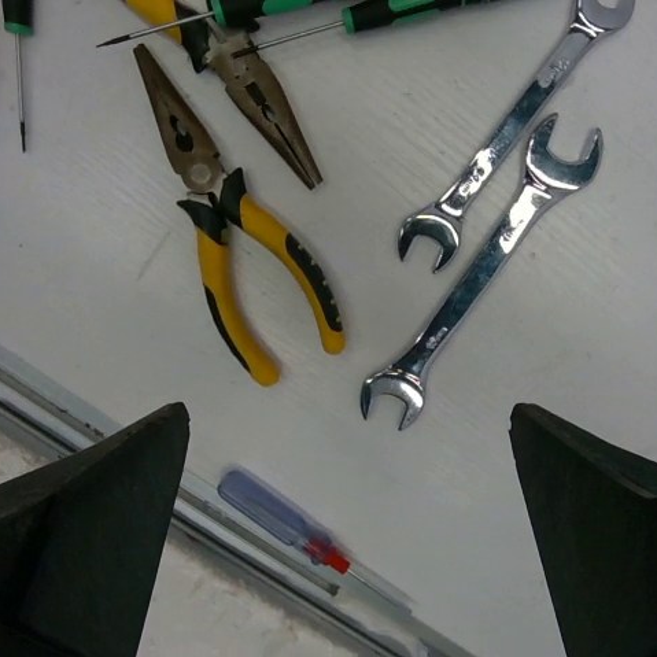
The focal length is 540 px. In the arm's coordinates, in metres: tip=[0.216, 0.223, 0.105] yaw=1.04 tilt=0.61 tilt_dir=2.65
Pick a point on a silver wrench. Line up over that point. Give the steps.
Silver wrench: at (439, 220)
Spot straight below the gripper: (355, 324)
Offset right in the image ≈ 0.040 m
Offset up in the image ≈ 0.050 m
Image right, in the arm's axes = (cos(yaw), sin(yaw)) = (cos(1.04), sin(1.04)) = (0.506, 0.862)
Image up, in the arm's axes = (-sin(yaw), cos(yaw)) = (-0.862, 0.506)
Move = offset right × image right + offset up × image up = 0.040 × (0.506, 0.862) + 0.050 × (-0.862, 0.506) = (-0.023, 0.060) m
Goal = tip + move = (0.216, 0.223) + (-0.023, 0.060) = (0.193, 0.283) m
Length of the move = √((-0.023)² + 0.060²) = 0.064 m
Lined up already (within 0.02 m)? 0.064 ≥ 0.02, so no
